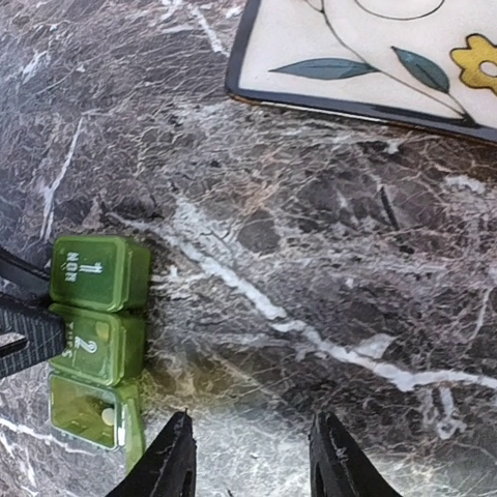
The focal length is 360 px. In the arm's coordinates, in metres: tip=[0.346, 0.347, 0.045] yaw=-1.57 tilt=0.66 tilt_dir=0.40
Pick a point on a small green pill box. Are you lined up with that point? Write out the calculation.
Small green pill box: pixel (96, 311)
Going straight down, the gripper lands at: (279, 401)
Error right in the picture: about -0.065 m
Error up in the picture: about 0.033 m
Picture right, in the arm's axes = (cos(yaw), sin(yaw)) = (cos(-1.57), sin(-1.57)) = (0.001, -1.000)
Picture up, in the arm's axes = (-sin(yaw), cos(yaw)) = (1.000, 0.001)
Move = error right * picture right + error up * picture up = -0.065 * (0.001, -1.000) + 0.033 * (1.000, 0.001) = (0.033, 0.065) m
New position = tip + move = (0.346, 0.347) + (0.033, 0.065) = (0.379, 0.412) m
Distance to move = sqrt(0.033^2 + 0.065^2) = 0.073 m
Lined up (within 0.02 m)? 0.073 >= 0.02, so no
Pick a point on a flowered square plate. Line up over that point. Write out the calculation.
Flowered square plate: pixel (429, 62)
Going straight down, the gripper lands at: (279, 401)
Error right in the picture: about 0.064 m
Error up in the picture: about 0.123 m
Picture right, in the arm's axes = (cos(yaw), sin(yaw)) = (cos(-1.57), sin(-1.57)) = (0.001, -1.000)
Picture up, in the arm's axes = (-sin(yaw), cos(yaw)) = (1.000, 0.001)
Move = error right * picture right + error up * picture up = 0.064 * (0.001, -1.000) + 0.123 * (1.000, 0.001) = (0.123, -0.064) m
New position = tip + move = (0.346, 0.347) + (0.123, -0.064) = (0.469, 0.283) m
Distance to move = sqrt(0.123^2 + (-0.064)^2) = 0.139 m
Lined up before the move (within 0.02 m)? 0.139 >= 0.02, so no
